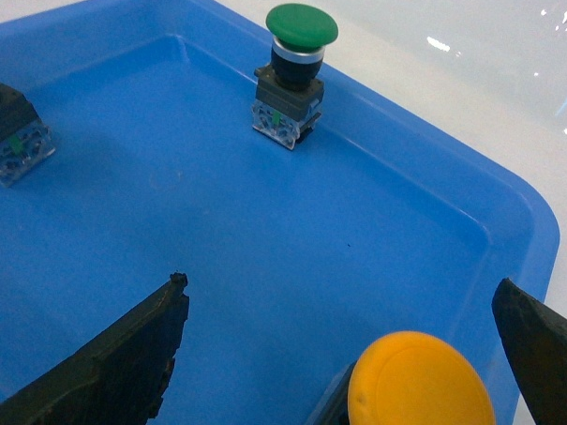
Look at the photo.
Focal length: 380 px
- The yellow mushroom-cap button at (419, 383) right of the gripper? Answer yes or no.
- yes
